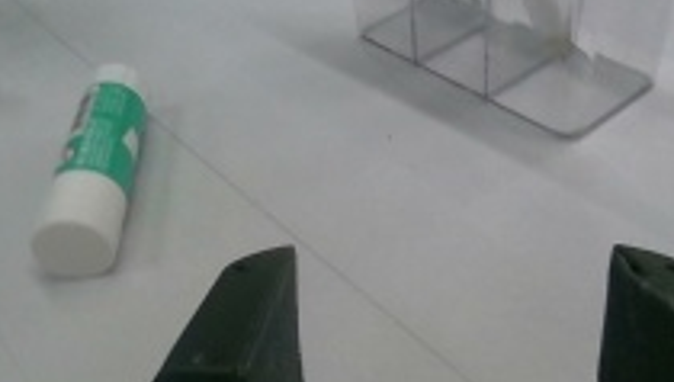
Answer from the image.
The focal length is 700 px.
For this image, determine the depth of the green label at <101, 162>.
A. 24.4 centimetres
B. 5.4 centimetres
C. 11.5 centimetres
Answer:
A. 24.4 centimetres
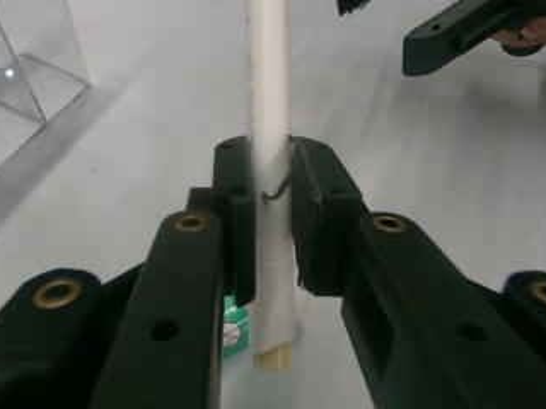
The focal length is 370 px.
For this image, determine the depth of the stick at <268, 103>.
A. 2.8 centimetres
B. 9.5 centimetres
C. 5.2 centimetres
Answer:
B. 9.5 centimetres
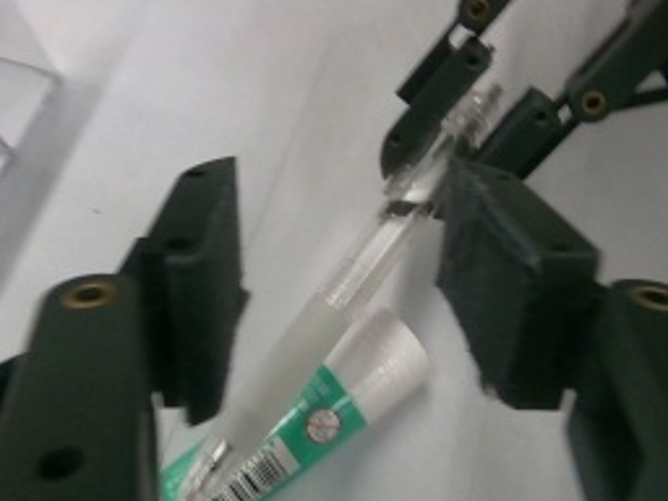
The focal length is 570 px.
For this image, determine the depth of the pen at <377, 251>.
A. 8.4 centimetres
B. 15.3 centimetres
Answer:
B. 15.3 centimetres
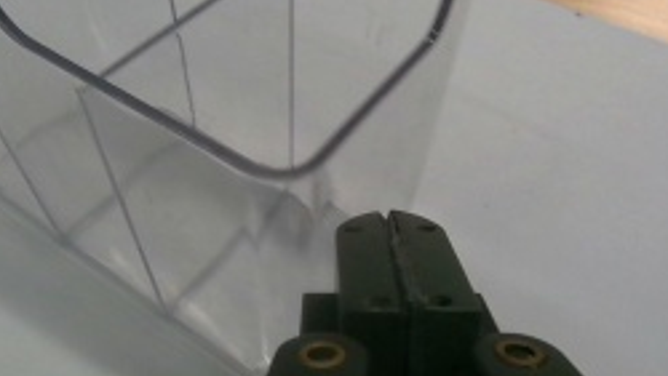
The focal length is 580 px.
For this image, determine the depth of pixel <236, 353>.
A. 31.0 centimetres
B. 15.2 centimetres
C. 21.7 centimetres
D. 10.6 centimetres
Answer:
B. 15.2 centimetres
